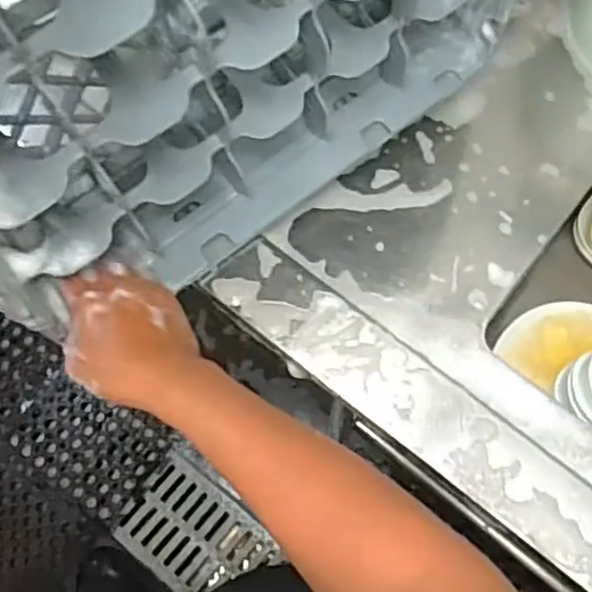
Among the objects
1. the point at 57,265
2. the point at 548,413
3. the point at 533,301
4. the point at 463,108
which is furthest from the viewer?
the point at 533,301

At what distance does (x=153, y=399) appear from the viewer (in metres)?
0.517

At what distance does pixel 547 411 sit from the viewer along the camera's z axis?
60.7 centimetres

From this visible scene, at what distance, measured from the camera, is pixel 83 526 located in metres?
1.475

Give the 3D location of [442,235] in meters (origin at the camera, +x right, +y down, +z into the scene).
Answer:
(0.148, -0.061, 0.681)

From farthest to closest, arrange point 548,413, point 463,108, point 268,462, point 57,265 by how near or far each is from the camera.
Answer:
point 463,108, point 548,413, point 57,265, point 268,462

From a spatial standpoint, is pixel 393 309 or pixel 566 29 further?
pixel 566 29

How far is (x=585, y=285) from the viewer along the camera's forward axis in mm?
996

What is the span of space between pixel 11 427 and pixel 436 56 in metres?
1.261

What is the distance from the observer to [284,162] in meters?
0.662

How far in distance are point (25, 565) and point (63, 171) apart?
124.7 centimetres

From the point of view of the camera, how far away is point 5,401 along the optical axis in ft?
5.199

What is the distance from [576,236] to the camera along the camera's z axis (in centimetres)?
98.7

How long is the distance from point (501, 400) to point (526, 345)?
339 mm

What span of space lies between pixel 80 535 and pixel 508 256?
116.0 cm

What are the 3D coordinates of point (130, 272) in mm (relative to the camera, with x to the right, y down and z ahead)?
(-133, -19, 583)

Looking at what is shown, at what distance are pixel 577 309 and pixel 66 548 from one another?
112.5cm

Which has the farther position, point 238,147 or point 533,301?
point 533,301

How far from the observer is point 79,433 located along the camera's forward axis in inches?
61.31

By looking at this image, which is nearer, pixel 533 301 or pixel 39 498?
pixel 533 301

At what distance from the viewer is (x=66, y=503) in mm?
1495

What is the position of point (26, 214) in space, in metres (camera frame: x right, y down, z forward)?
(-0.165, -0.051, 0.451)

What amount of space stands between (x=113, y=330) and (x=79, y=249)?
0.215 ft
